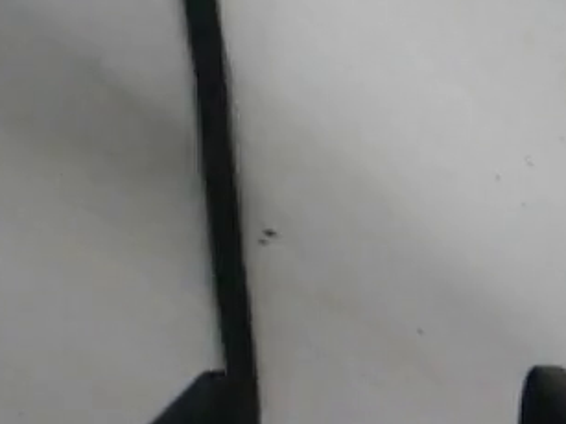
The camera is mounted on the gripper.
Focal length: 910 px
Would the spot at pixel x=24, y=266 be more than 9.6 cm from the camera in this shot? yep
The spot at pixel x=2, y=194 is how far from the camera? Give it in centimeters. ~18.8 cm
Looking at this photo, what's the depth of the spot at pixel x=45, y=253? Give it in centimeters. ~19.2 cm
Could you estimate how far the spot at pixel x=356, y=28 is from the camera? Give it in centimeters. ~19.0 cm
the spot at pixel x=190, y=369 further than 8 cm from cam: yep
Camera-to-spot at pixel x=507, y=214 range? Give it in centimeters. ~20.8 cm
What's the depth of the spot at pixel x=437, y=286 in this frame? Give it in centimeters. ~21.0 cm
